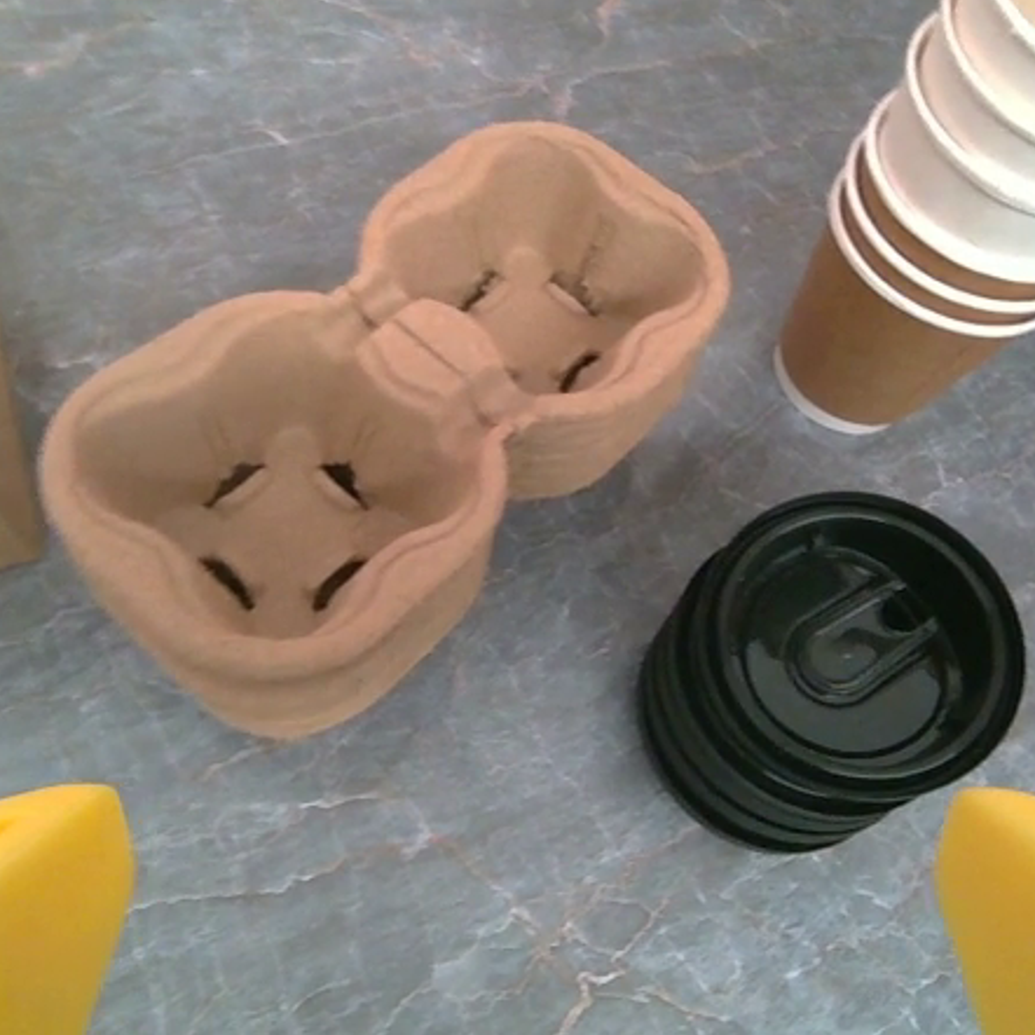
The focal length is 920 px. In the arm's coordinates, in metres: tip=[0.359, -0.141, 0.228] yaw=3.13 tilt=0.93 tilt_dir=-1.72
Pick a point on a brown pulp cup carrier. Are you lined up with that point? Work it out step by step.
Brown pulp cup carrier: at (380, 406)
Spot straight below the gripper: (422, 915)
Gap right in the picture ≈ -0.021 m
Gap up in the picture ≈ 0.129 m
Picture right, in the arm's axes = (cos(yaw), sin(yaw)) = (cos(3.13), sin(3.13)) = (-1.000, 0.012)
Picture up, in the arm's axes = (-sin(yaw), cos(yaw)) = (-0.012, -1.000)
Move = gap right · picture right + gap up · picture up = -0.021 · (-1.000, 0.012) + 0.129 · (-0.012, -1.000) = (0.019, -0.129) m
New position = tip + move = (0.359, -0.141) + (0.019, -0.129) = (0.378, -0.270) m
Length of the move = √(0.019² + (-0.129)²) = 0.130 m
Lined up (within 0.02 m)? 0.130 ≥ 0.02, so no
